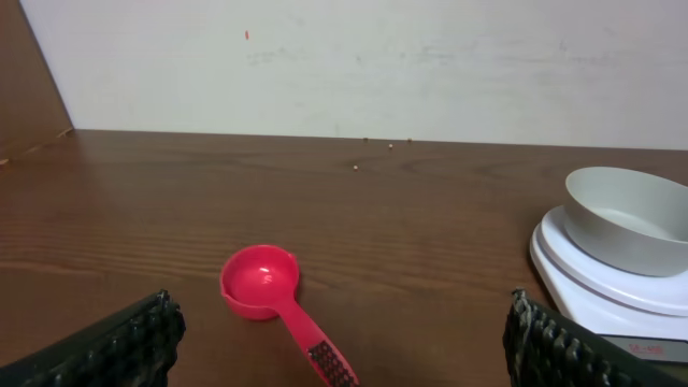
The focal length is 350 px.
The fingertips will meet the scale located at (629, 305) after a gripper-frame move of 0.218 m right, 0.122 m down and 0.131 m forward.
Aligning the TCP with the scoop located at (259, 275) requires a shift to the left.
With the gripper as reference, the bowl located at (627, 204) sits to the right.
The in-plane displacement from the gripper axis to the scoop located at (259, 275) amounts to 0.077 m left and 0.130 m down.
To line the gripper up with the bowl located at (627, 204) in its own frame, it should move 0.278 m right and 0.088 m down.
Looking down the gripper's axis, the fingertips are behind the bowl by 0.233 m.
